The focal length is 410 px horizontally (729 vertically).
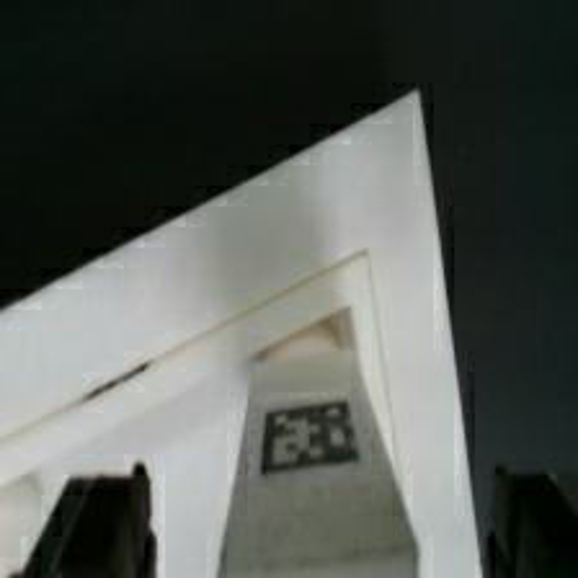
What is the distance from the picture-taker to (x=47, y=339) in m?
0.117

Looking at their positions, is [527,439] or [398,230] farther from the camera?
[527,439]

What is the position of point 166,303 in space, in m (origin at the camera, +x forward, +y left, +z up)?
(0.117, 0.036, -0.003)

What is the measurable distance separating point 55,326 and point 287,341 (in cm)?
6.7

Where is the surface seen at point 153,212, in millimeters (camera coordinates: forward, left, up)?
(142, 48, 14)

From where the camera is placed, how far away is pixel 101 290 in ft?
0.381

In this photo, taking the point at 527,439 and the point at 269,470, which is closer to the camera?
the point at 269,470

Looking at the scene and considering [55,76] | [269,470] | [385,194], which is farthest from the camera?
[55,76]

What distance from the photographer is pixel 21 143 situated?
0.139 metres

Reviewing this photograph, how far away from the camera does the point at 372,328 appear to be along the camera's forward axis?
11.7cm

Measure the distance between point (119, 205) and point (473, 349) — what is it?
129 millimetres

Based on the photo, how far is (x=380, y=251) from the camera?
0.116 metres

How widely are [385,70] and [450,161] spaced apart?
29 mm

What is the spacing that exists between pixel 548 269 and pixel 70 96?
16.9 cm

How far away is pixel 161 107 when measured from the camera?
0.455ft

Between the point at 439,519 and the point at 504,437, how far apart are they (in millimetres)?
44

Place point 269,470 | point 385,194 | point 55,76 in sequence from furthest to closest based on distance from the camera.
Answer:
1. point 55,76
2. point 385,194
3. point 269,470

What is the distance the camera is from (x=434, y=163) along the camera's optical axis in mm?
141

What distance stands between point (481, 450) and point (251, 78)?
0.113 metres

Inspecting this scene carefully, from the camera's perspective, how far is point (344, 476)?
0.242 ft

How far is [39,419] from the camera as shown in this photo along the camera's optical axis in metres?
0.120

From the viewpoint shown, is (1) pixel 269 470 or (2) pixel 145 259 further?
(2) pixel 145 259

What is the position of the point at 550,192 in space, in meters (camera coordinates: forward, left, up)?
(0.143, -0.090, 0.018)
